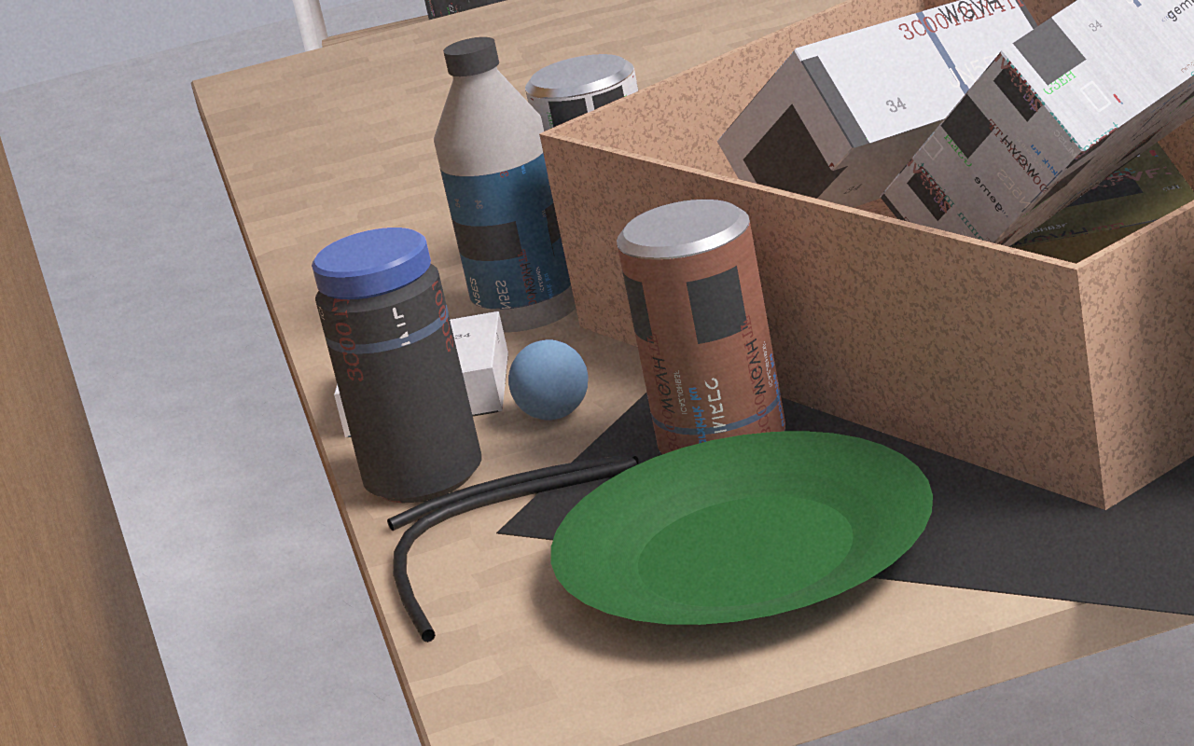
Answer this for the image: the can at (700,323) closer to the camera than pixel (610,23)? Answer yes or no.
Yes
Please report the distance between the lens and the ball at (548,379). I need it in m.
Approx. 1.29 m
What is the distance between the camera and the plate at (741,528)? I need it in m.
Approx. 1.15 m
